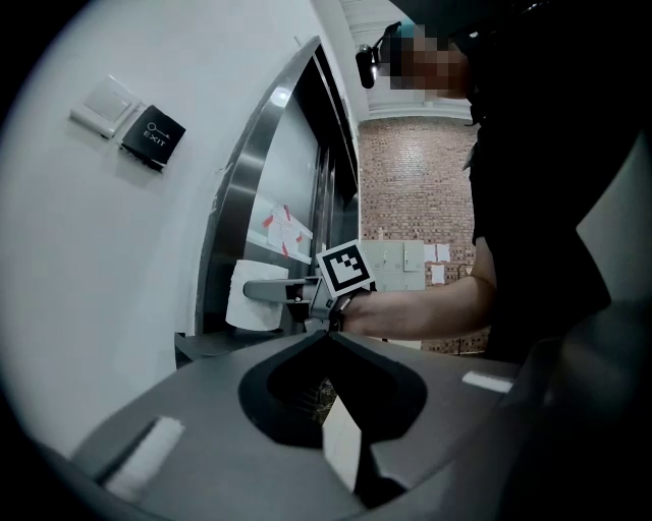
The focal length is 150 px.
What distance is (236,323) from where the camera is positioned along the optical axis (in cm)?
19.9
